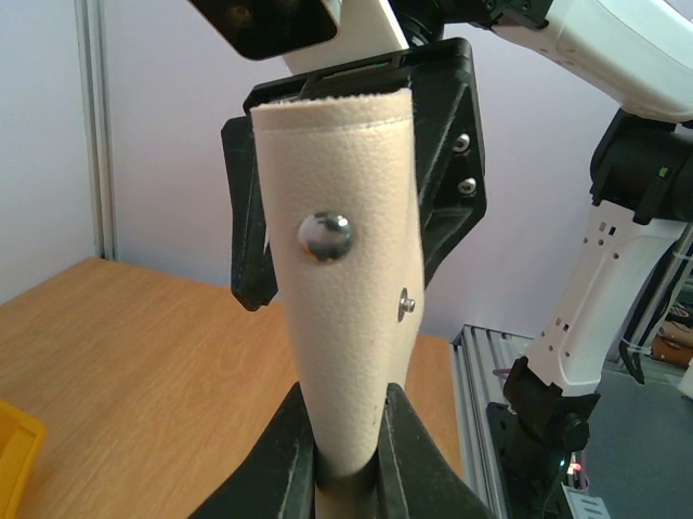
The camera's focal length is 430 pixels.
does point 230,397 exceed 82 cm in distance from the camera
True or false? false
I want to know how far point 584,152 is from point 234,338. 61.8 cm
What is the direct line distance between point 321,255 and point 483,340? 78.3 cm
Which is nearer to us in this shot, point 648,90 or point 483,340? point 648,90
Tell me the distance from the viewpoint to point 584,152. 65.4 cm
